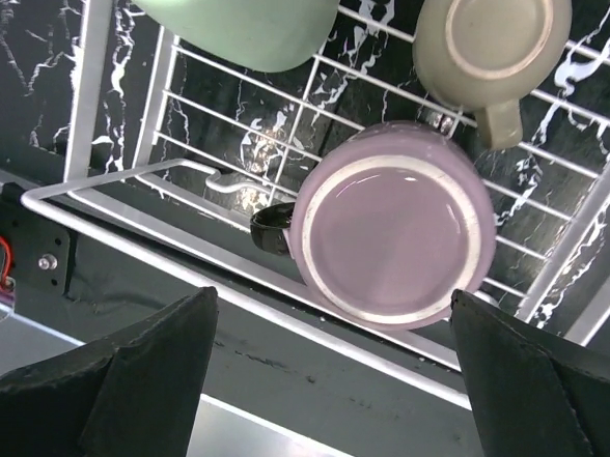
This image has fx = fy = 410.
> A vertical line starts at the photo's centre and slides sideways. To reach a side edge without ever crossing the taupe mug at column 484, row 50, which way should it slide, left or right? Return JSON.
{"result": "left"}
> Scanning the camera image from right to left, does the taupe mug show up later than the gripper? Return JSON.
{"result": "no"}
